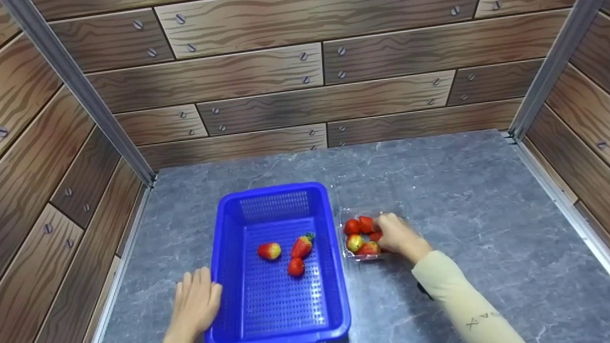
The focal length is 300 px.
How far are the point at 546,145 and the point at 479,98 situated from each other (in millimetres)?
237

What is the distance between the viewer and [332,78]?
2.562 feet

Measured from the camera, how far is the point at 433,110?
0.89m

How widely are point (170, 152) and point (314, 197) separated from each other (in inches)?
19.62

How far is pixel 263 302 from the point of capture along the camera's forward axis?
26.80 inches

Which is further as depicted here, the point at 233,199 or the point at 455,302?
the point at 233,199

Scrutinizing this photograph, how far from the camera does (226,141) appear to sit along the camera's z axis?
93.3 cm

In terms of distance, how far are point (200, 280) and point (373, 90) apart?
2.056 feet

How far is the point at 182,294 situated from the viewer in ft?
1.93

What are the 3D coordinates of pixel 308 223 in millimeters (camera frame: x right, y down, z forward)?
(9, 136, 794)

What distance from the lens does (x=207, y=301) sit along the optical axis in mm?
567

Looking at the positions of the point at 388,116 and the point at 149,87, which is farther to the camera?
the point at 388,116

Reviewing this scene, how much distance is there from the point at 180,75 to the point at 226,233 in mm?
407

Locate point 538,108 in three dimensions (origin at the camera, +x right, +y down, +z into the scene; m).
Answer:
(0.674, -0.182, 0.877)

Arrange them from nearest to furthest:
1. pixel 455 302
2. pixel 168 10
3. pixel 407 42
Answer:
pixel 455 302, pixel 168 10, pixel 407 42

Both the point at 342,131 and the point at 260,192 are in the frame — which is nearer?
the point at 260,192

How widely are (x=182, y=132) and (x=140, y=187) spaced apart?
0.25 metres

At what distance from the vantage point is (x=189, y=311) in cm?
54.8

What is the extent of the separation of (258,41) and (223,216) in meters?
0.42

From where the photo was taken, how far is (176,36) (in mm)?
668

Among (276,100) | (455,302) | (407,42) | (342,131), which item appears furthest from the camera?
(342,131)

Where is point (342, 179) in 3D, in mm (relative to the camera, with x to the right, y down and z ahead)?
(109, 22, 878)

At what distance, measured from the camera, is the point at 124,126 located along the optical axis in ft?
2.80
